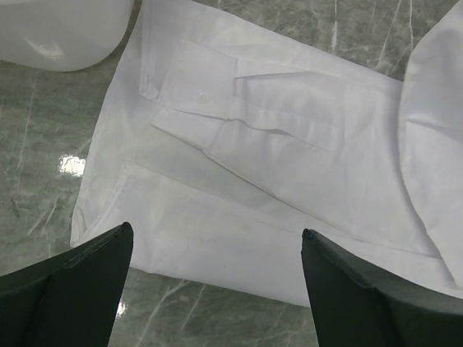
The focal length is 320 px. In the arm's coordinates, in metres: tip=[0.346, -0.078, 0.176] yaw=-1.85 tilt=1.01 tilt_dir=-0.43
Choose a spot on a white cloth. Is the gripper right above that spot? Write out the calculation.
White cloth: at (291, 119)
Spot straight below the gripper: (186, 232)
Error right in the image ≈ 0.103 m
Error up in the image ≈ 0.115 m
Image right, in the arm's axes = (cos(yaw), sin(yaw)) = (cos(-1.85), sin(-1.85)) = (-0.276, -0.961)
Image up, in the arm's axes = (-sin(yaw), cos(yaw)) = (0.961, -0.276)
Move = error right × image right + error up × image up = 0.103 × (-0.276, -0.961) + 0.115 × (0.961, -0.276) = (0.082, -0.131) m
Target = tip + move = (0.346, -0.078) + (0.082, -0.131) = (0.428, -0.209) m
Length of the move = √(0.082² + (-0.131)²) = 0.155 m
Lined up (within 0.02 m)? 0.155 ≥ 0.02, so no
